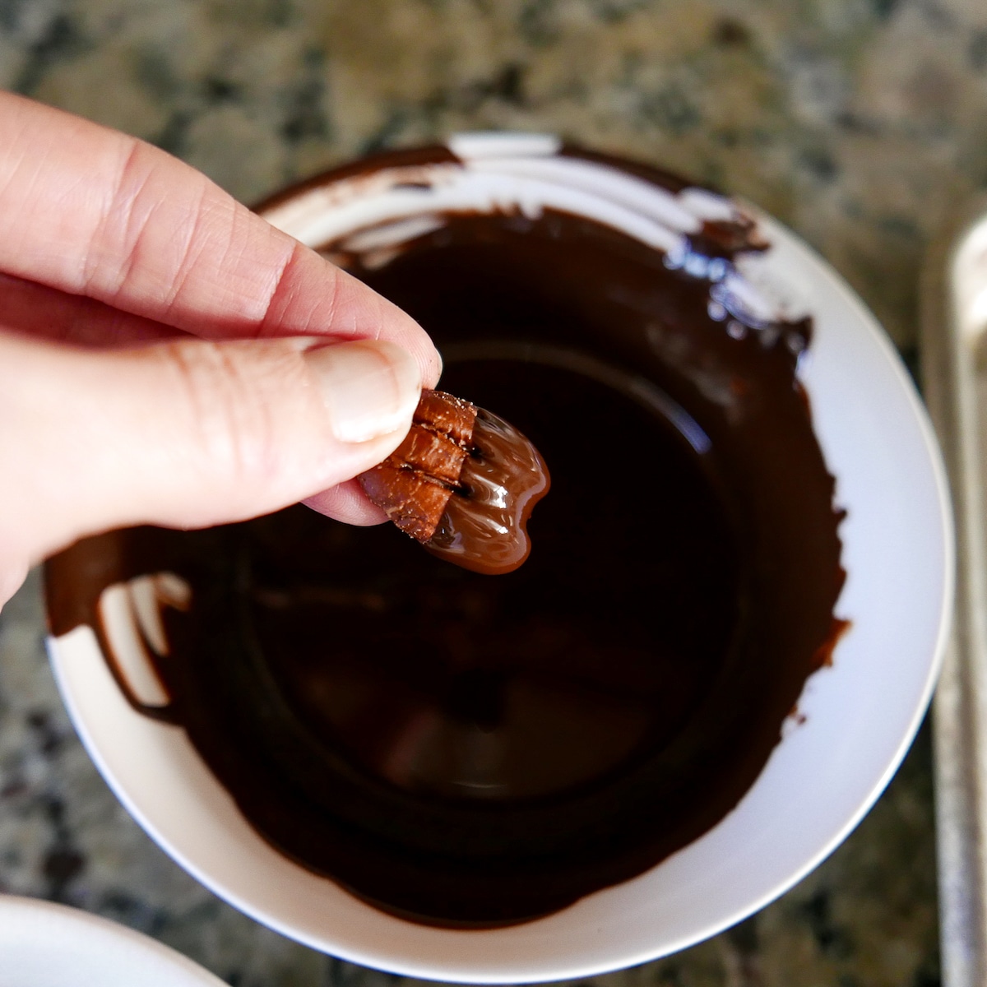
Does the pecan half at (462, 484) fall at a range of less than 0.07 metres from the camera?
No.
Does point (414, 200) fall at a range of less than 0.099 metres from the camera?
No.
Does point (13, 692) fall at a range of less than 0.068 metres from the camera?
No.
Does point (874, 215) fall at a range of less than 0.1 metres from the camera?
No.
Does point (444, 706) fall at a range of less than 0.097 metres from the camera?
No.
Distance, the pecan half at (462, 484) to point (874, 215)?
0.091 metres.
